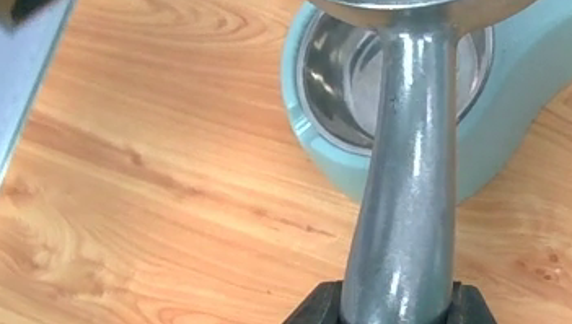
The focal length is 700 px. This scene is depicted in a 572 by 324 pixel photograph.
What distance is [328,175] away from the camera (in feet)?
1.393

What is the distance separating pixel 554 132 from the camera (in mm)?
392

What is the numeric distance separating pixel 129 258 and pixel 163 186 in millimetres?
55

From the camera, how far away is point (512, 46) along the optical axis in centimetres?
36.3

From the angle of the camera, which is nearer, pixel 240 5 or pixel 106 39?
pixel 240 5

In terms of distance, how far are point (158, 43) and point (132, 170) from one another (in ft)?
0.318

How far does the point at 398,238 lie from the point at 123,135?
0.442 m

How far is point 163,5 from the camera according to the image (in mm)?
555

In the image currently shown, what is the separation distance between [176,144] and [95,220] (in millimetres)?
82

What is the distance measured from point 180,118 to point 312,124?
0.136 m

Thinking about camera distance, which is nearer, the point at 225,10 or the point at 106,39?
the point at 225,10

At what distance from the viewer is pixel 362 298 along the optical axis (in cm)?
11.6

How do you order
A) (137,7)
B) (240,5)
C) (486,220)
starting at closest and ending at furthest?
(486,220), (240,5), (137,7)

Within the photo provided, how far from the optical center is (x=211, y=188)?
0.491 meters

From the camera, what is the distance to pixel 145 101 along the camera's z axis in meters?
0.537

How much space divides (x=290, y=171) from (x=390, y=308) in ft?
1.160

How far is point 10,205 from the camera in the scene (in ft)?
1.867

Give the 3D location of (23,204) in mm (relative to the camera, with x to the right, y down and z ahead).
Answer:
(-192, 33, 564)

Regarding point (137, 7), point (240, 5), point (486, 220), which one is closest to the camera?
point (486, 220)

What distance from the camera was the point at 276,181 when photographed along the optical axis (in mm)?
469

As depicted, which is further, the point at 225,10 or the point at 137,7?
the point at 137,7

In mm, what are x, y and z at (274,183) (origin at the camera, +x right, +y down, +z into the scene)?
(-6, 15, 470)

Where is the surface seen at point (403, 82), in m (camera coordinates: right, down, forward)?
(0.022, -0.014, 0.127)
